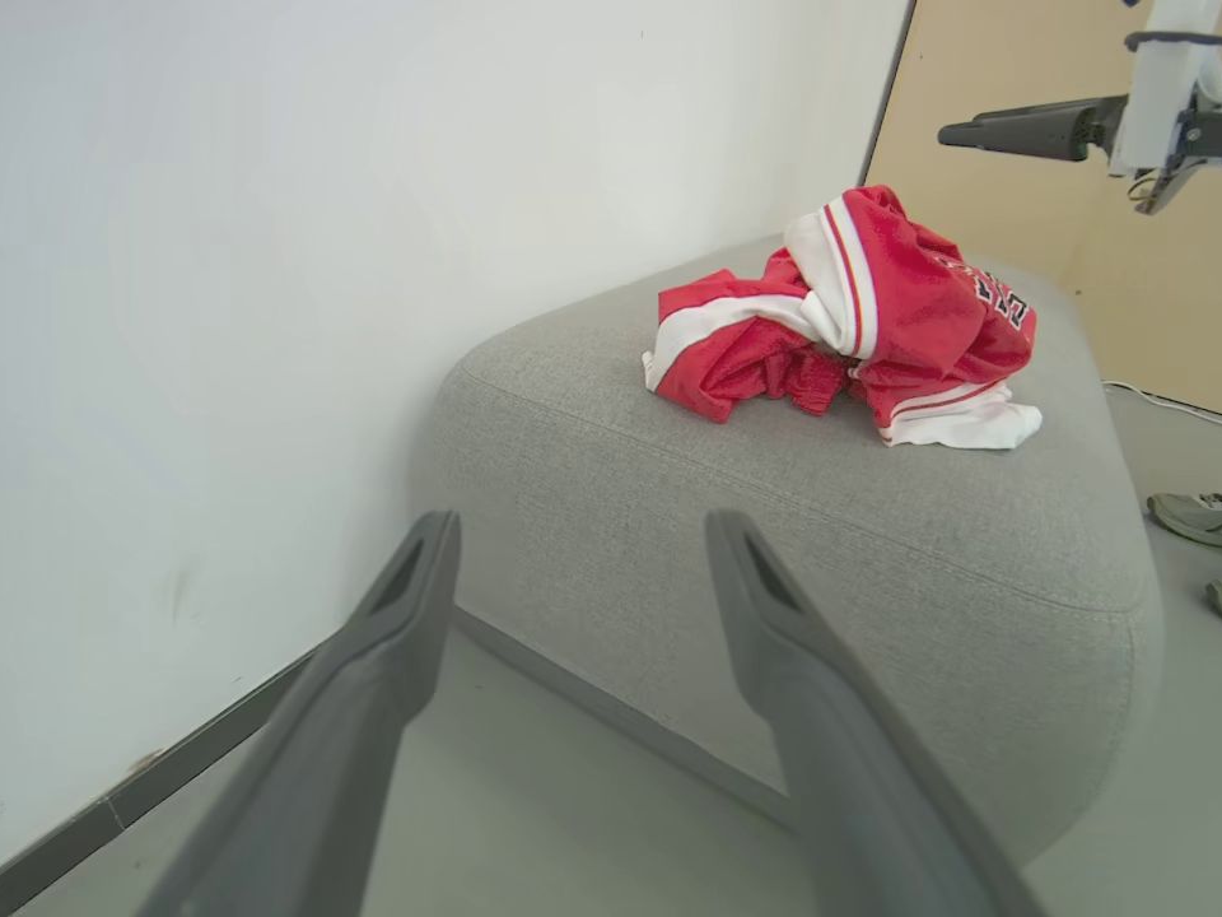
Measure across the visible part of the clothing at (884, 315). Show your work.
True span ≈ 23.5 cm
Edges: (672, 288), (1033, 334)
Span in pixels = sqrt((1033 - 672)^2 + (334 - 288)^2) = 364 px
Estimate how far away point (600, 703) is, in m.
0.530
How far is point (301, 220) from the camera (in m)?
0.411
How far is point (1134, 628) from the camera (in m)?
0.338
